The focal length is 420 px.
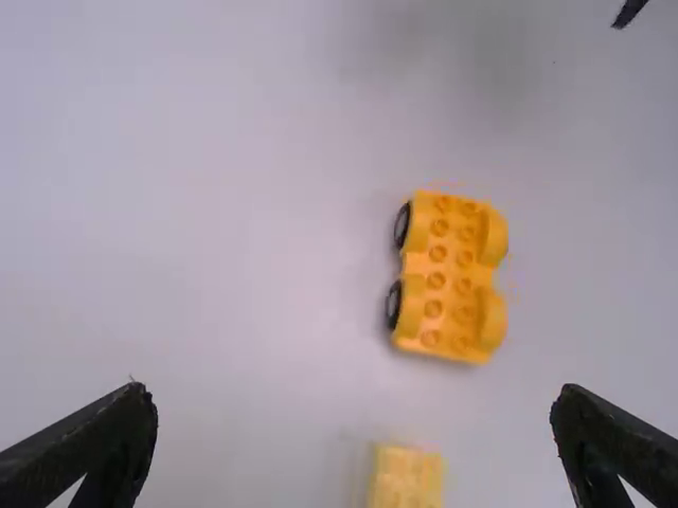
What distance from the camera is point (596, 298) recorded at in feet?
0.830

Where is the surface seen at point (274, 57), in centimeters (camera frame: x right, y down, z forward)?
(-5.0, -13.8, 28.4)

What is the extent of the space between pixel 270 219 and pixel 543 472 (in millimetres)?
204

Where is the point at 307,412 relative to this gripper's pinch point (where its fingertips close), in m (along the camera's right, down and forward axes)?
(-0.021, 0.045, 0.118)

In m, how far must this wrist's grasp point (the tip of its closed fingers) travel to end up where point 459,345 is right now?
0.131

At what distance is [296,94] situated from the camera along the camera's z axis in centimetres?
27.6

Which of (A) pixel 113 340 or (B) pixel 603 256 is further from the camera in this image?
(B) pixel 603 256

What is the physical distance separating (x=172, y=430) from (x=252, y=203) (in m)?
0.129

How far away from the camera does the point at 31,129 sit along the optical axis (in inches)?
9.68

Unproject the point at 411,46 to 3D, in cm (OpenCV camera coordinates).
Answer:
(4.6, -15.5, 30.1)

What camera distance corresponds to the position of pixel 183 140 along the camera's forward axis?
25.5cm

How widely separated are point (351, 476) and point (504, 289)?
5.37 inches

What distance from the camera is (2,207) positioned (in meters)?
0.229

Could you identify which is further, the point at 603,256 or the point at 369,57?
the point at 369,57

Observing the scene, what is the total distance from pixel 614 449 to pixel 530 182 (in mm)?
231

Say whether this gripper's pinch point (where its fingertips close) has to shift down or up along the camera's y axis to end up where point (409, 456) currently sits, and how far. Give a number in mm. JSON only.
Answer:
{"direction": "down", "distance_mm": 59}

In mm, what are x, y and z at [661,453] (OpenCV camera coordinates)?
(48, 30, 63)

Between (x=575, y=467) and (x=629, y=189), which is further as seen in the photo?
(x=629, y=189)

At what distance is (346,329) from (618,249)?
0.186 meters

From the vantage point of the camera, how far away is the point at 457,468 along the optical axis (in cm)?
21.3

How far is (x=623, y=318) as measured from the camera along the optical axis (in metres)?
0.251

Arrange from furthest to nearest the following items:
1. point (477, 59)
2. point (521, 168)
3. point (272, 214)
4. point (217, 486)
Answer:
point (477, 59)
point (521, 168)
point (272, 214)
point (217, 486)

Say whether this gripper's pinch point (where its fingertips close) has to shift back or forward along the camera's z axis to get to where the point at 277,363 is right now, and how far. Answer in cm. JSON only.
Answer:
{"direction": "forward", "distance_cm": 12.4}

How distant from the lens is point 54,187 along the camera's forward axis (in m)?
0.236

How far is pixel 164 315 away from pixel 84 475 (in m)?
0.157

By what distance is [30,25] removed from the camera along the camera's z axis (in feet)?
0.884

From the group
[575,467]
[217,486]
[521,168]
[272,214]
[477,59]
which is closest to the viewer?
[575,467]
